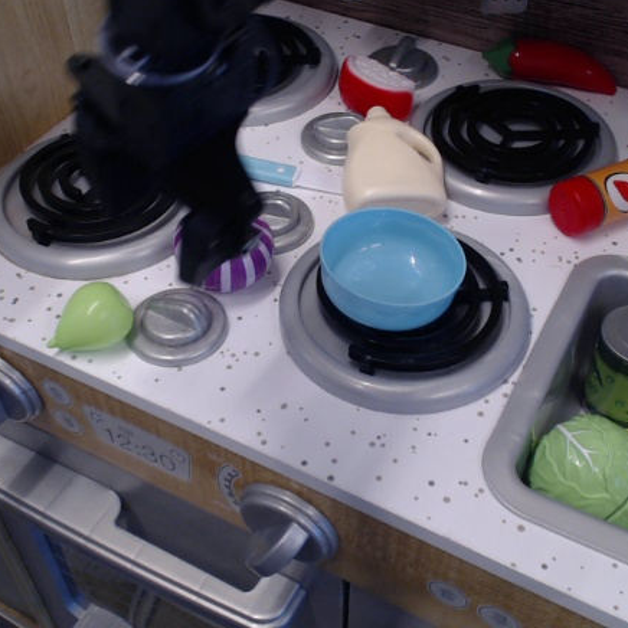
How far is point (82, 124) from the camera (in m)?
0.349
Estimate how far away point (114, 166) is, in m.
0.376
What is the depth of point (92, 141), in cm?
35.3
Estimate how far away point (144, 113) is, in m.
0.312
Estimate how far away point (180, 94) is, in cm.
30.2
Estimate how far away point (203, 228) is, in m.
0.331
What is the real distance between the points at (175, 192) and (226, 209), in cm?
2.9
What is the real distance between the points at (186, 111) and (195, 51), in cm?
2.6
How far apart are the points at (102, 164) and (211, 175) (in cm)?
6.8
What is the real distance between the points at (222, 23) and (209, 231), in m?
0.081
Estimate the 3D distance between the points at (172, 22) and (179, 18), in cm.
0.3
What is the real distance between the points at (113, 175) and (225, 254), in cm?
6.0
